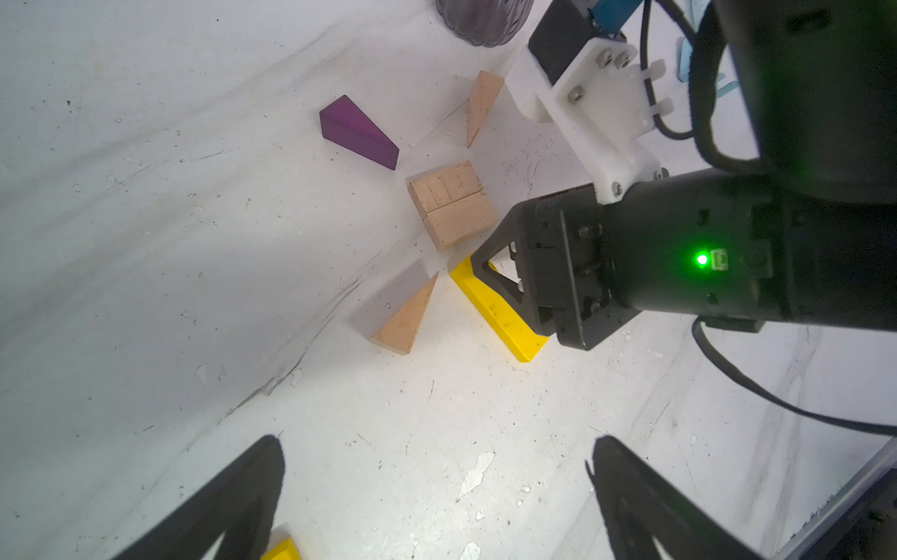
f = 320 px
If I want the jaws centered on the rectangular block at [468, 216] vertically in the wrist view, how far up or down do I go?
Up 12 millimetres

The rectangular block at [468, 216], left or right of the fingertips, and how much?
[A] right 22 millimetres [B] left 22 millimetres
[A]

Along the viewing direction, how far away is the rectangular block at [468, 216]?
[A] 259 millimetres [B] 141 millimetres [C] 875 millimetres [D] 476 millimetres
[A]

